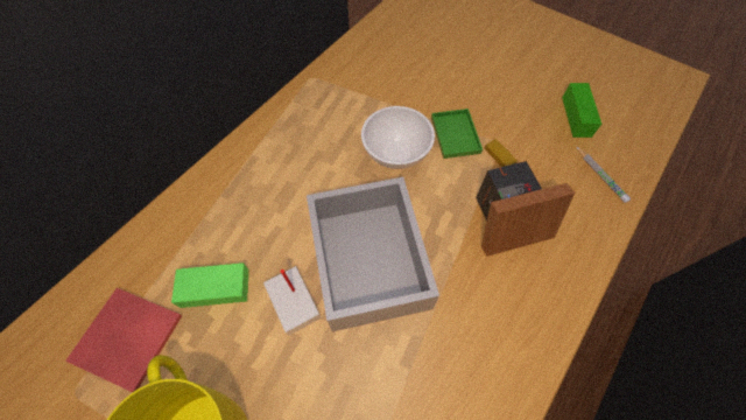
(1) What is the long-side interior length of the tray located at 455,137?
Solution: 7 centimeters
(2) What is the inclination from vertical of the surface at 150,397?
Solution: 1°
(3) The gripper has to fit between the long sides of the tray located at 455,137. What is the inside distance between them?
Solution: 5 centimeters
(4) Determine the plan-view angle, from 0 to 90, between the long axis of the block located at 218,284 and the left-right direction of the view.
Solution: 6°
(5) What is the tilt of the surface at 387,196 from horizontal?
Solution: 90°
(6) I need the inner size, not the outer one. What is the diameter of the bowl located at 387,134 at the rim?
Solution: 9 centimeters
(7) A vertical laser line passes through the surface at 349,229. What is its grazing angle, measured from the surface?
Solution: 90°
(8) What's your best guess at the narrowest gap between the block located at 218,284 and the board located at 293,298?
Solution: 2 centimeters
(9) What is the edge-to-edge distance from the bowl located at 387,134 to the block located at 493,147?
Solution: 8 centimeters
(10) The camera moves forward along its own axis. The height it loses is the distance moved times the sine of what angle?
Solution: 62°
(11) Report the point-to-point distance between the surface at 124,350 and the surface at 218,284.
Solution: 12 centimeters
